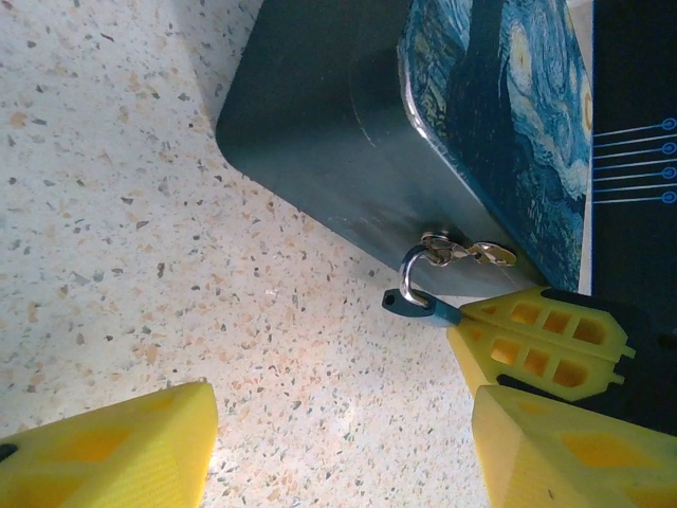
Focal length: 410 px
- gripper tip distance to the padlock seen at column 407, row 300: 0.064 m.
